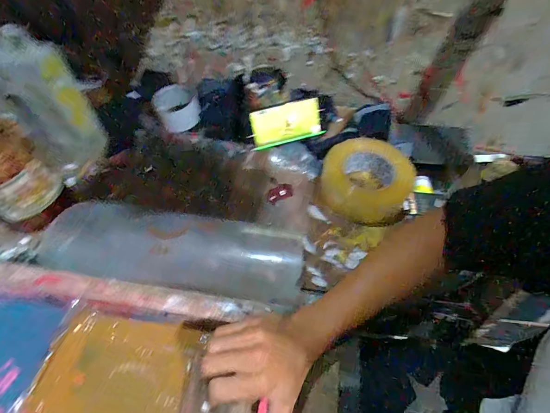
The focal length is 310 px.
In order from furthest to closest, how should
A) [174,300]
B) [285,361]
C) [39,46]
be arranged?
1. [39,46]
2. [174,300]
3. [285,361]

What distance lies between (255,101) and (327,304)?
35.9 centimetres

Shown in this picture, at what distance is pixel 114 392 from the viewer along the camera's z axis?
364 millimetres

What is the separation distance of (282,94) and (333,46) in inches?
4.66

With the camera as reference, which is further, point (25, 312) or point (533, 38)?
point (533, 38)

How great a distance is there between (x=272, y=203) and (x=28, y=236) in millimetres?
376

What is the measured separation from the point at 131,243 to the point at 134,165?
17.9cm

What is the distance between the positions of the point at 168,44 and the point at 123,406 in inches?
22.66

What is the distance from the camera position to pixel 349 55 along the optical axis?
55.4 cm

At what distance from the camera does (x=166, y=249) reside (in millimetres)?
425

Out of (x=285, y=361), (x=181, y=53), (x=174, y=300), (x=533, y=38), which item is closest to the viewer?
(x=285, y=361)

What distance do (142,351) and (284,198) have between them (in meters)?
0.30

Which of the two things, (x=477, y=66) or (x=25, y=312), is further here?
(x=477, y=66)

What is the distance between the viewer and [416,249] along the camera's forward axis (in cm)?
36.4

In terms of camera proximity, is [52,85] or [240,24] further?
[240,24]

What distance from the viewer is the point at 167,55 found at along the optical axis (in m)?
0.60

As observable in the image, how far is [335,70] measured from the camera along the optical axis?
58.9 cm

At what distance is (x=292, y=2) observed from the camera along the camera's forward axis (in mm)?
491

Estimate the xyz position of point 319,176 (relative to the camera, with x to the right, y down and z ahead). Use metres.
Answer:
(0.076, -0.052, 0.542)

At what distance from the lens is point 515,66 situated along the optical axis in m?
0.54

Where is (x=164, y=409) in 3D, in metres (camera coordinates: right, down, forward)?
(-0.126, 0.230, 0.358)

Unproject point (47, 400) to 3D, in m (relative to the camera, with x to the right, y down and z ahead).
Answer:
(-0.254, 0.216, 0.352)

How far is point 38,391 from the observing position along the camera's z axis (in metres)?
0.35
